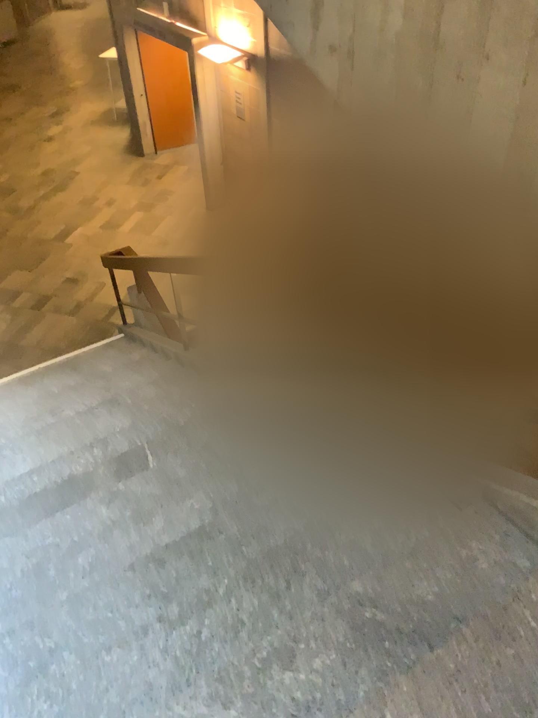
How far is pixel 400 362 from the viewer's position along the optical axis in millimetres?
2295

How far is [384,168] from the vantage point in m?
2.13

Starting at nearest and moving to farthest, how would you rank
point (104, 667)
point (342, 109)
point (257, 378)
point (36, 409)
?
point (104, 667)
point (342, 109)
point (257, 378)
point (36, 409)

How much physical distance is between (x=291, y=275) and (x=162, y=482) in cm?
117

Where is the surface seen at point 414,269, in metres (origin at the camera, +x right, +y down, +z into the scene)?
(0.47, -0.26, 1.91)

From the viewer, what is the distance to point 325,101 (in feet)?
7.59

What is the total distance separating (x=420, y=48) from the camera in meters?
1.77

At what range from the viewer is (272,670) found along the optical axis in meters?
1.61

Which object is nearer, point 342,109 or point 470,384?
point 470,384

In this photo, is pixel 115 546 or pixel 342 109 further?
pixel 115 546

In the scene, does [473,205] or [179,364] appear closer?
[473,205]

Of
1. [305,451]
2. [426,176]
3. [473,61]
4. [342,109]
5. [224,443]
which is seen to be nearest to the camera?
[473,61]

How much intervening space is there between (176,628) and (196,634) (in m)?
0.08

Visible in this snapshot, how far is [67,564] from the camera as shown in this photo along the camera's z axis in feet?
7.84

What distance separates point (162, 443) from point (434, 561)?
181 centimetres

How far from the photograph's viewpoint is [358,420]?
8.68ft

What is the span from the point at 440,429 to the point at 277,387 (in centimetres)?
138

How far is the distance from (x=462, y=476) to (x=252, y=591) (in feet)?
2.69

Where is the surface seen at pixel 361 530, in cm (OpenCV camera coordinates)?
(33, 63, 210)

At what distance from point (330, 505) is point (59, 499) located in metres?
1.45

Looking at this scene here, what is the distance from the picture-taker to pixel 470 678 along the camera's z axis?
1.41 metres

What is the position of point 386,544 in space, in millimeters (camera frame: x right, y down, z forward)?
(400, 648, 1998)

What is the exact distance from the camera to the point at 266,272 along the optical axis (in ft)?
8.58
